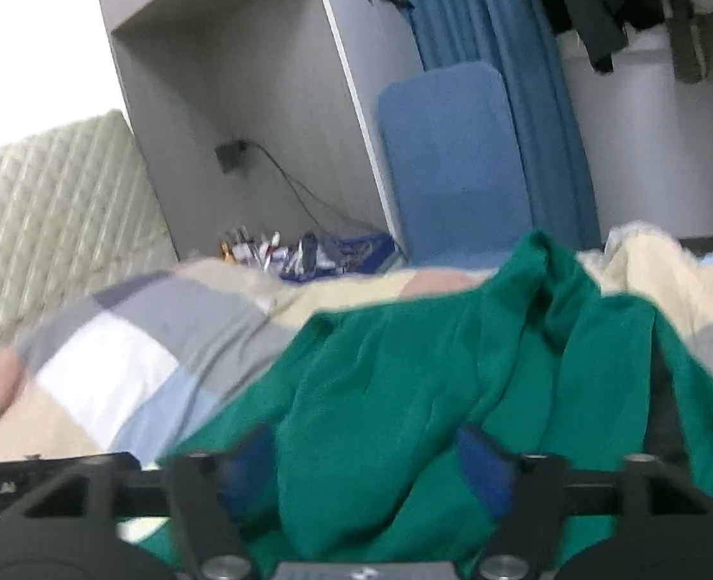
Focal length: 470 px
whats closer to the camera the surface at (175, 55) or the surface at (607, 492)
The surface at (607, 492).

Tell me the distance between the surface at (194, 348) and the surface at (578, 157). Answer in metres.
Approx. 1.68 metres.

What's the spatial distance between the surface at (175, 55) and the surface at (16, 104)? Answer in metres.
Approx. 0.54 metres.

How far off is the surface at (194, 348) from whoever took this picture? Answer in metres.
Approx. 0.67 metres.

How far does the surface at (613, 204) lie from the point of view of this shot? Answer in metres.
Approx. 1.82 metres.

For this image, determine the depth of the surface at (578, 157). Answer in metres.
Approx. 1.73 metres.

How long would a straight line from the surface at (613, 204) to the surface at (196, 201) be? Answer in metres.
Approx. 1.65 metres.

